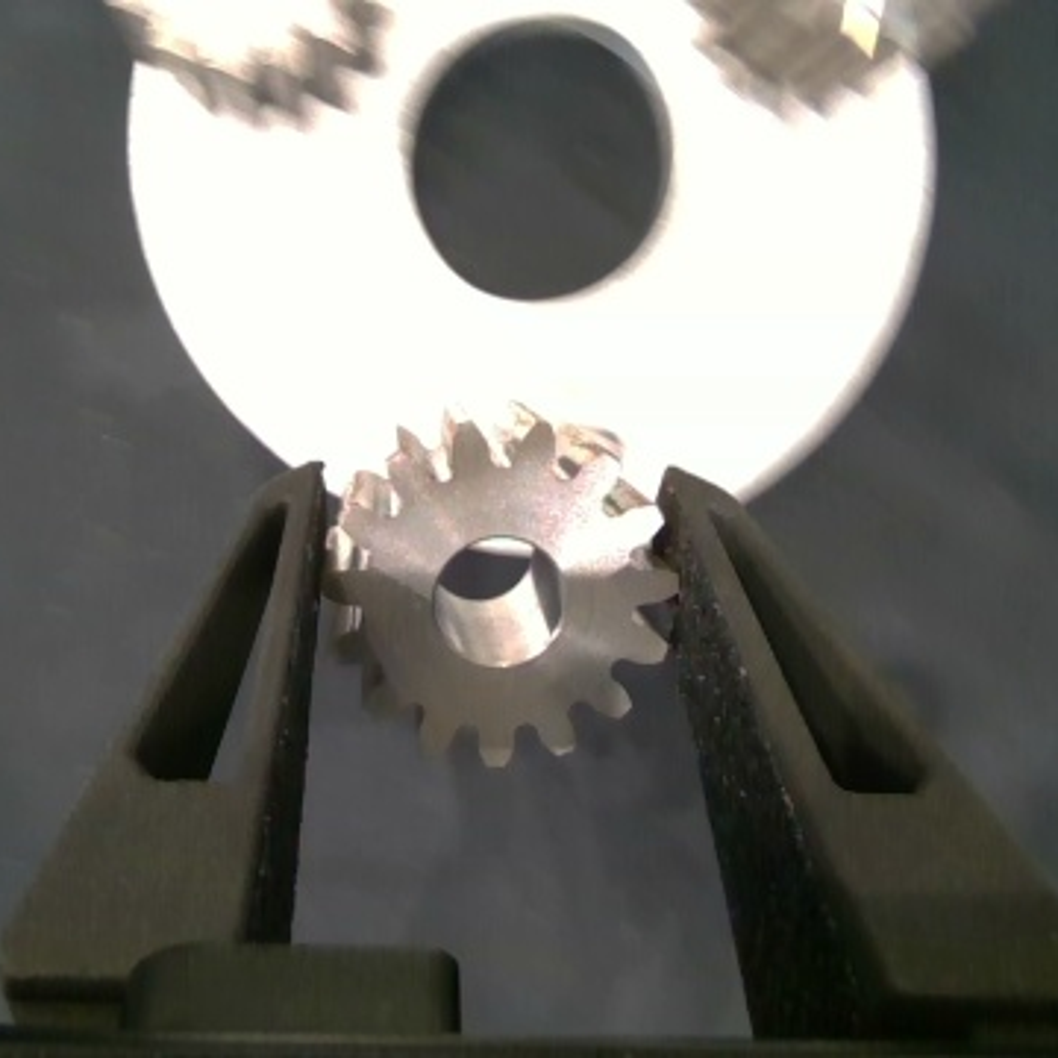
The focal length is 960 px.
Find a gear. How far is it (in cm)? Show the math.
Pixel: (489, 656)
Edges: (461, 421), (535, 730)
Size in the image = √((535 - 461)² + (730 - 421)²) = 318 px
True size ≈ 3.7 cm
Depth = focal length · true size / size in the image = 960 · 3.7 / 318 = 11.2 cm
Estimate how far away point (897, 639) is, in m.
0.19
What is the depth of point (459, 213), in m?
0.17
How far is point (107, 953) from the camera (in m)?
0.06
